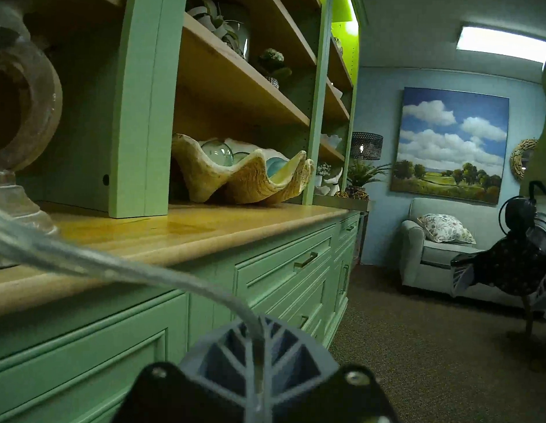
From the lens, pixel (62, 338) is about 7 in away.
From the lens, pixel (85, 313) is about 8 in away.
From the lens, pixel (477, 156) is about 114 in away.
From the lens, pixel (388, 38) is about 104 in away.
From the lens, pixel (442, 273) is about 92 in away.
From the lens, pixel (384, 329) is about 69 in away.
